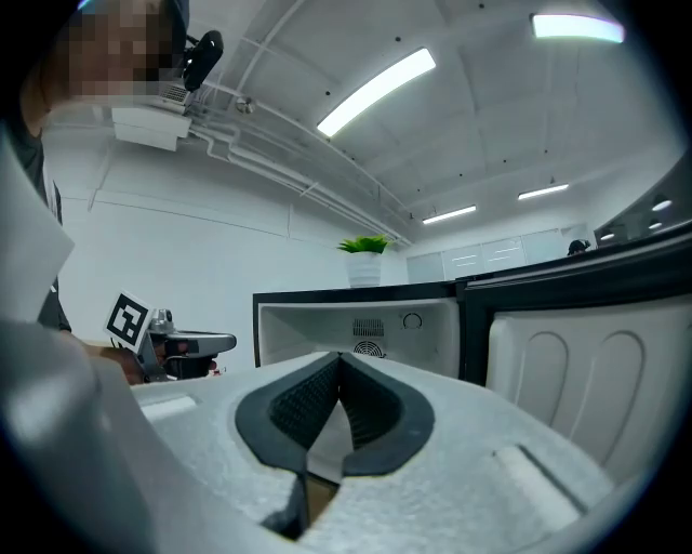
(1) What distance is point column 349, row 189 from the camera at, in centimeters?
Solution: 303.1 cm or so.
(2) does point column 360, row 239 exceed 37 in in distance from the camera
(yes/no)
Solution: no
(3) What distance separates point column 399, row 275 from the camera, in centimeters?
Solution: I'd say 485.0 cm.
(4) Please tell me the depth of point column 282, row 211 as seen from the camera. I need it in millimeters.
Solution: Approximately 2391 mm.
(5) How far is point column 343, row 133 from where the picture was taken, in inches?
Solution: Maybe 85.4 in.
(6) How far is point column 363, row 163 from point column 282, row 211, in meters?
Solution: About 1.868 m, straight-line.
